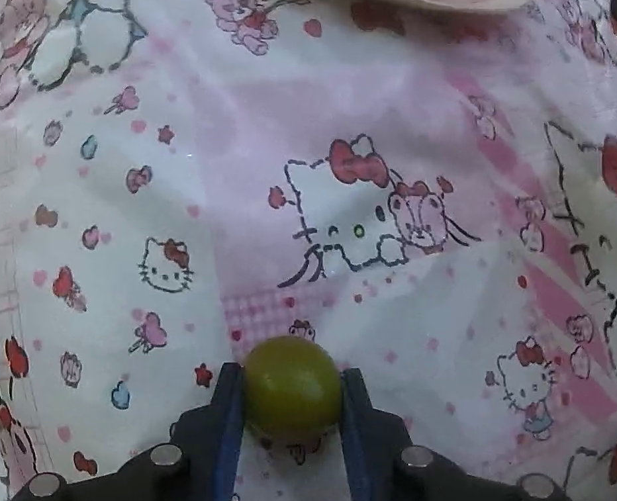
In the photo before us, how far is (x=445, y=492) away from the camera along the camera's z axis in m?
0.065

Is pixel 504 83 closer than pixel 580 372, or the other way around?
pixel 580 372

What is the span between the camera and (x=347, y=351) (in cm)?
13.1

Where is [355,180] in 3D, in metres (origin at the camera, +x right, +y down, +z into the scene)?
(0.018, -0.026, 0.151)

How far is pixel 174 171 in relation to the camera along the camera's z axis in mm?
133

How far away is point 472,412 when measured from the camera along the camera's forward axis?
125 mm

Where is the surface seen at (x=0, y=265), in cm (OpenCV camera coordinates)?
(-10.8, 0.4, 11.4)

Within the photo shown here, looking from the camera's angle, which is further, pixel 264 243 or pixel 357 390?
pixel 264 243

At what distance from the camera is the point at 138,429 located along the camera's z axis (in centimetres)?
10.8

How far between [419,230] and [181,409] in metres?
0.105

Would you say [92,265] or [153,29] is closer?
[92,265]

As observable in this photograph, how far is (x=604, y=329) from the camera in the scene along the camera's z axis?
0.457 ft

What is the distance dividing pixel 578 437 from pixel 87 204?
20.1cm

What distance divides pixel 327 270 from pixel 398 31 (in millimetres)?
125

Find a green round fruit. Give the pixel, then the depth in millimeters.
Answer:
(292, 386), 106 millimeters

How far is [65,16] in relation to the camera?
0.132 m

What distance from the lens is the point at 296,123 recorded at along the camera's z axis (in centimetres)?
15.2
